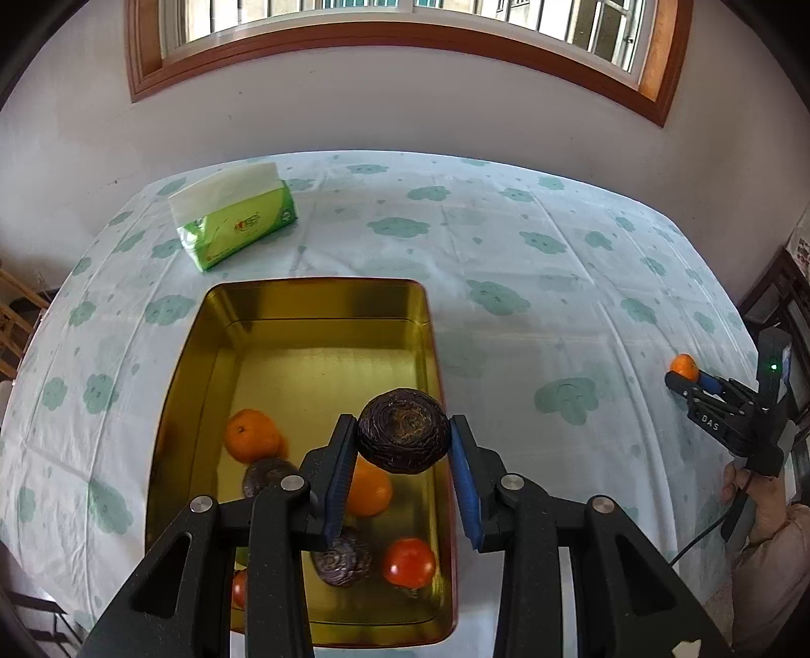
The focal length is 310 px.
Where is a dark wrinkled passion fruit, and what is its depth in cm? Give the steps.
Position in the image: (404, 430)
Opposite edges: (401, 474), (405, 388)
Size in pixels = sqrt((405 - 401)^2 + (474 - 388)^2) = 86 px
Physical size ≈ 3.2 cm
Distance = focal length * physical size / size in pixels = 310 * 3.2 / 86 = 11.5 cm
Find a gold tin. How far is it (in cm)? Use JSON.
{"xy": [314, 299], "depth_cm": 24.1}
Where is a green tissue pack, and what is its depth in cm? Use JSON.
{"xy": [236, 223], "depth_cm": 28.6}
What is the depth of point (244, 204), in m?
0.283
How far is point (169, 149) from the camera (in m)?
0.578
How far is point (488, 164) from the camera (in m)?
0.505
